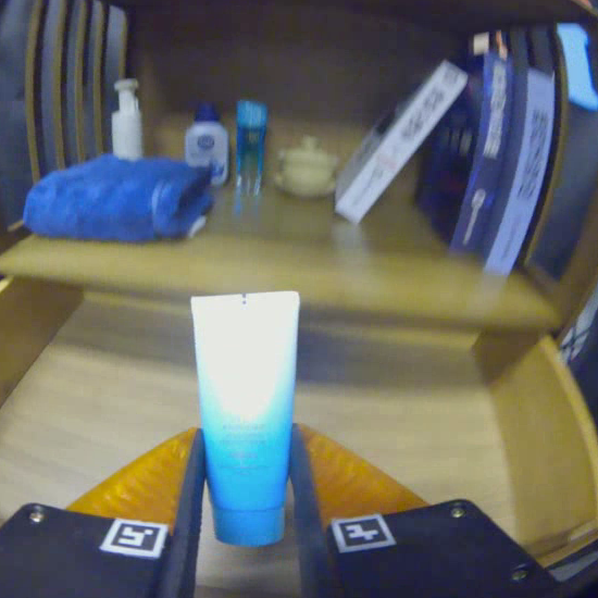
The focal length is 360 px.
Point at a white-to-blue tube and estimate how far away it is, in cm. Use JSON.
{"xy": [245, 403], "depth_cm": 11.9}
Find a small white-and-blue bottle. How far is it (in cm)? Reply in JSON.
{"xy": [207, 142], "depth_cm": 42.0}
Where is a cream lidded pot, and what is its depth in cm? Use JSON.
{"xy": [307, 166], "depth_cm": 39.6}
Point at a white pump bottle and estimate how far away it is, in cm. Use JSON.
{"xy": [127, 121], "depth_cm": 39.2}
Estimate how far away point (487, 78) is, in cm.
21.1
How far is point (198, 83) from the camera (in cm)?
42.8
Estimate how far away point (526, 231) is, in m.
0.269
